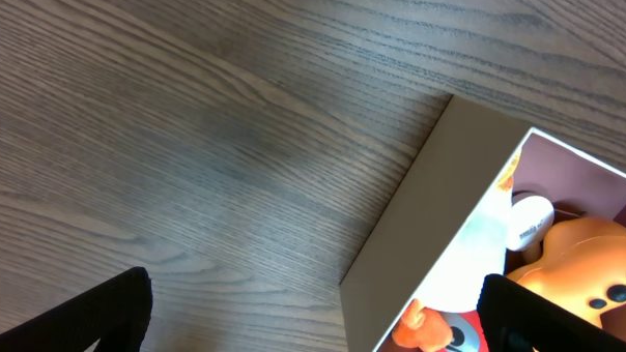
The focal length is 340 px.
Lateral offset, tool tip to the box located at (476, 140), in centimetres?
right by 9.3 centimetres
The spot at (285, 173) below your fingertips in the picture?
no
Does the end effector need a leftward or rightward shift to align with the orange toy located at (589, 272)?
right
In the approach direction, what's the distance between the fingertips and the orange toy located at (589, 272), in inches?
4.1 inches
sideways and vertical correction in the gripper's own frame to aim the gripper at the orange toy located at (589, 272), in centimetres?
right by 18.9 centimetres, down by 9.6 centimetres
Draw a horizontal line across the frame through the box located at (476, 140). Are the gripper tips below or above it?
below
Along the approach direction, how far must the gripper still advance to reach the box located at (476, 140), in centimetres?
11.2 centimetres
